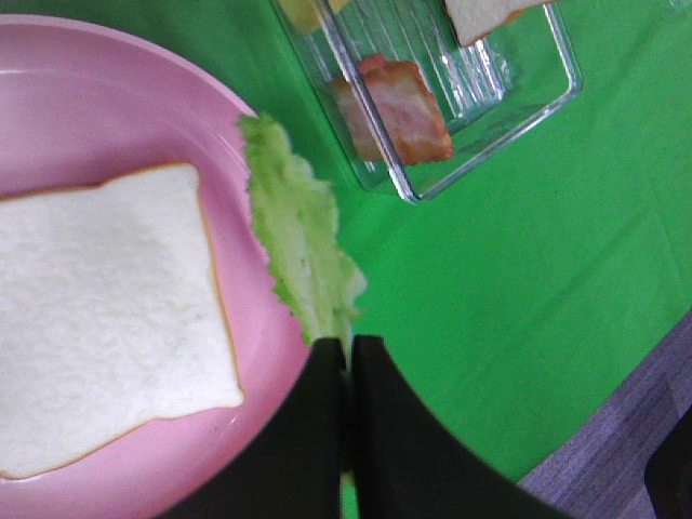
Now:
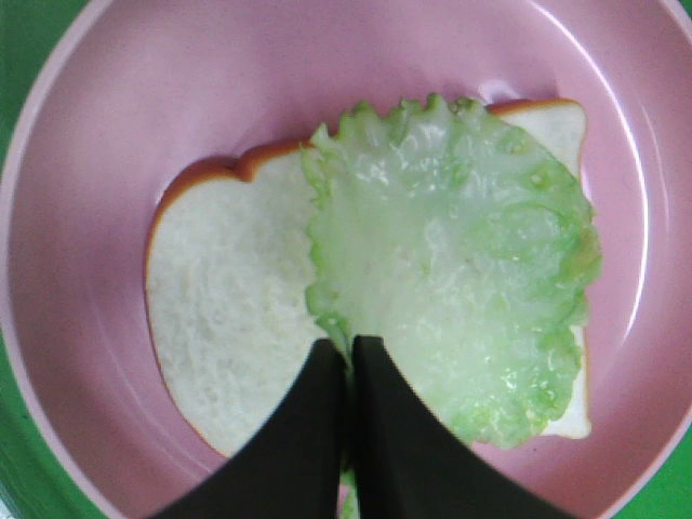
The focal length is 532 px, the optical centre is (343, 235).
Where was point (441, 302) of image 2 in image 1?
[93, 314]
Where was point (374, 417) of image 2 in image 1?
on the gripper
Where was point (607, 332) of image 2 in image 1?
[250, 323]
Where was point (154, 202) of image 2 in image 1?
out of view
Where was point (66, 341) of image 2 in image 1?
out of view
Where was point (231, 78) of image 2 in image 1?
out of view
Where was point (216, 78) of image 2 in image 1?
out of view
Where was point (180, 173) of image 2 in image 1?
out of view
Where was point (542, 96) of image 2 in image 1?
[166, 159]
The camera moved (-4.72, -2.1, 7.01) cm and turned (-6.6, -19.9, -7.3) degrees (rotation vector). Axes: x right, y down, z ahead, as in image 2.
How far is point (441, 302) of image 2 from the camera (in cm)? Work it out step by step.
Same point in image 1: (93, 314)
Lens distortion: small
Corrected for the turn = (93, 314) rotated by (6.6, 19.9, 7.3) degrees = (291, 229)
Parallax in x = 291 - 441 = -150 px
Pixels from centre = 291 - 343 = -52 px
Depth = (focal length * move right - pixels from centre * move ahead) / parallax = (532 * (-4.72) - (-52) * 7.01) / (-150) = (-2511.04 - (-364.52)) / (-150) = -2146.52 / (-150) = 14.3 cm
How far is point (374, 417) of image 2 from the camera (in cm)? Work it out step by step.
Same point in image 1: it moves with the camera, so can't triangulate
Depth by eye: about 8.4 cm
